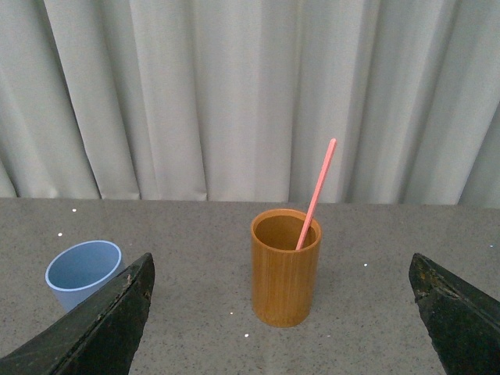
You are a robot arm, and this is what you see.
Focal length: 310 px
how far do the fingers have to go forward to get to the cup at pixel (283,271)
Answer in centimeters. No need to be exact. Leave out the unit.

18

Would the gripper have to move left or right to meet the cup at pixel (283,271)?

right

